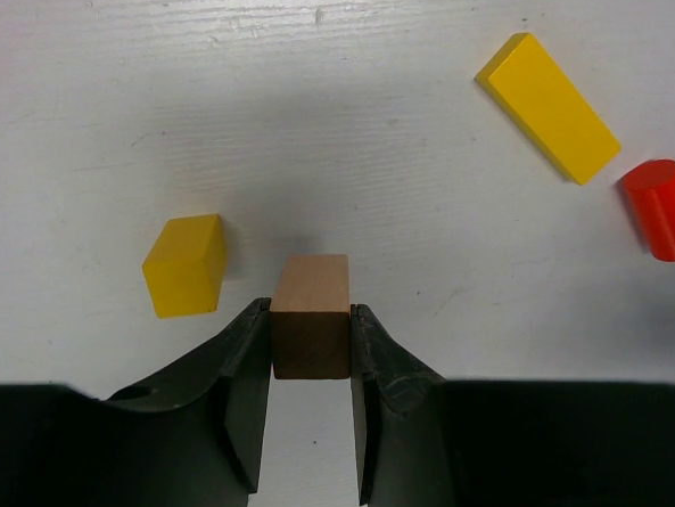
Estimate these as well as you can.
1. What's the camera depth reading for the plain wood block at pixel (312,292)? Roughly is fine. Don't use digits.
Fifteen centimetres
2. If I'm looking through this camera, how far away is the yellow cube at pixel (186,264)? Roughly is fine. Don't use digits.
Seventeen centimetres
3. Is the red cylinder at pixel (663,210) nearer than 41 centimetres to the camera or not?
Yes
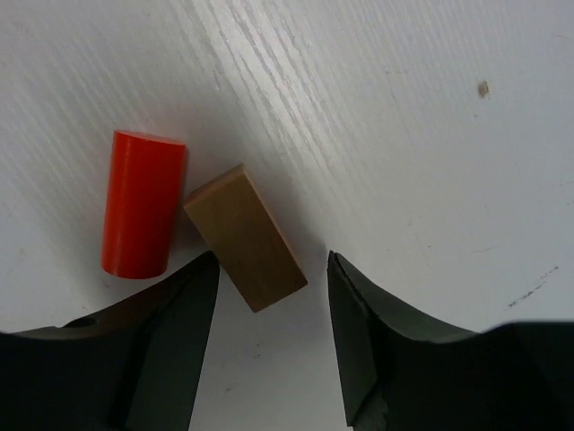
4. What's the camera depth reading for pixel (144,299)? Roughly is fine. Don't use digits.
Nine centimetres
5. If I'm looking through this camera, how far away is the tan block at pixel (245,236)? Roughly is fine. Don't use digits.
Thirteen centimetres
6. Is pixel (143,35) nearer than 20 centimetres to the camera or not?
Yes
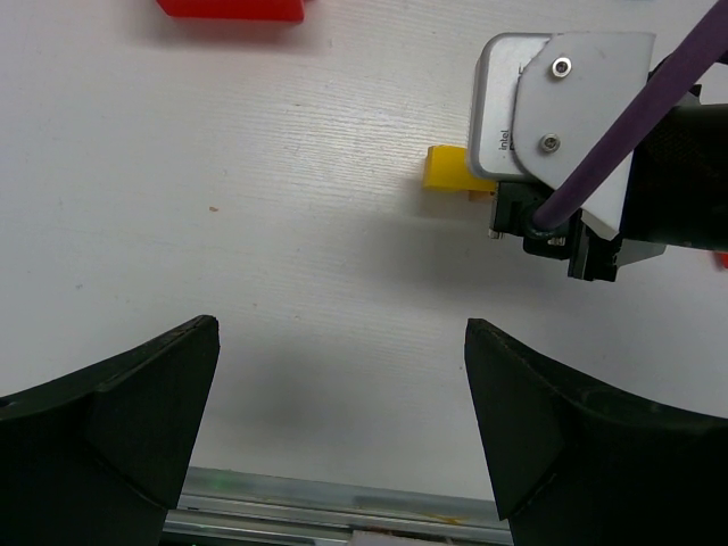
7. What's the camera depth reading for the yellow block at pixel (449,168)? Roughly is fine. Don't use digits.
Twenty-nine centimetres
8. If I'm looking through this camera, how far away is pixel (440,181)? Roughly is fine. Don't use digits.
Twenty-nine centimetres
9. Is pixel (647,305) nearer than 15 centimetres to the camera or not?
No
